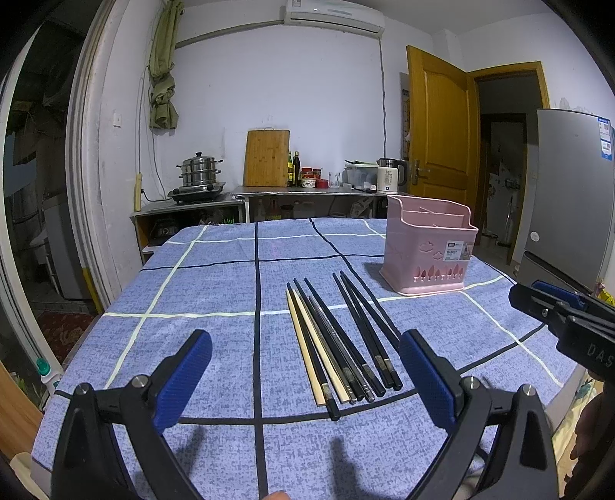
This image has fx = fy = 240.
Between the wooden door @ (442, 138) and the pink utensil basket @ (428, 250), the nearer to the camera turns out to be the pink utensil basket.
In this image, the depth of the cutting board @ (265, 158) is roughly 1378 mm.
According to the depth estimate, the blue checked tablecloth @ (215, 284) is 314 mm from the camera.
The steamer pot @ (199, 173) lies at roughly 1101 mm from the camera.
